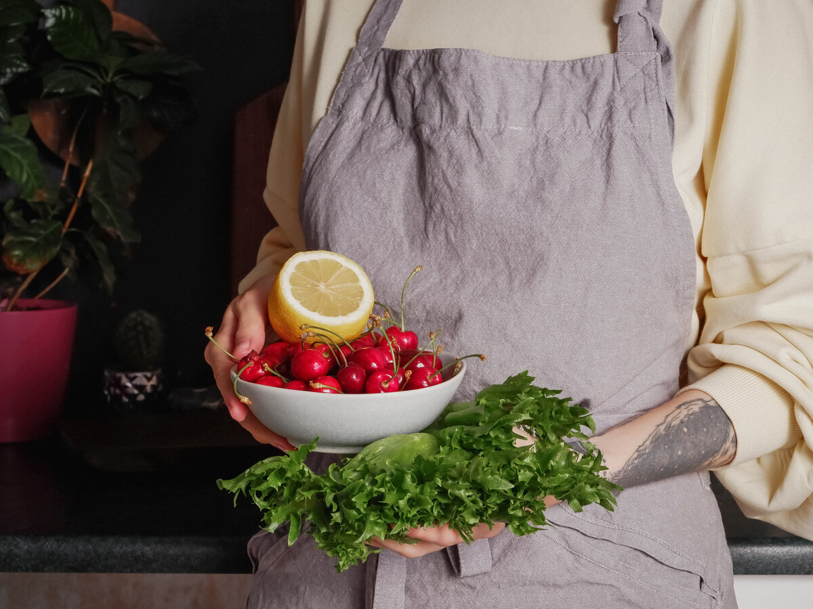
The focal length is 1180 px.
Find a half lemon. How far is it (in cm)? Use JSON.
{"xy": [320, 296], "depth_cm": 85.7}
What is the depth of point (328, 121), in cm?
101.8
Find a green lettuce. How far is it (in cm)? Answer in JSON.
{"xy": [438, 475], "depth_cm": 75.1}
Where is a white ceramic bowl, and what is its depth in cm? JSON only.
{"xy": [349, 411], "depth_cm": 75.9}
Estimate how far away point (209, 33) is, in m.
1.56
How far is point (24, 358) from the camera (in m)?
1.44
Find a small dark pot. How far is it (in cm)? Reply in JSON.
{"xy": [133, 388], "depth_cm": 154.7}
